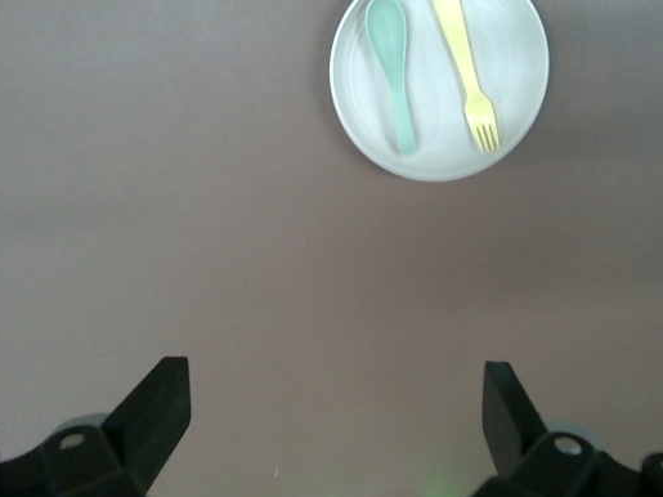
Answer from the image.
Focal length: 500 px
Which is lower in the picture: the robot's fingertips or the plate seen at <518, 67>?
the robot's fingertips

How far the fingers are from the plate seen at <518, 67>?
393 millimeters

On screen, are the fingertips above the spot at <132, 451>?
yes

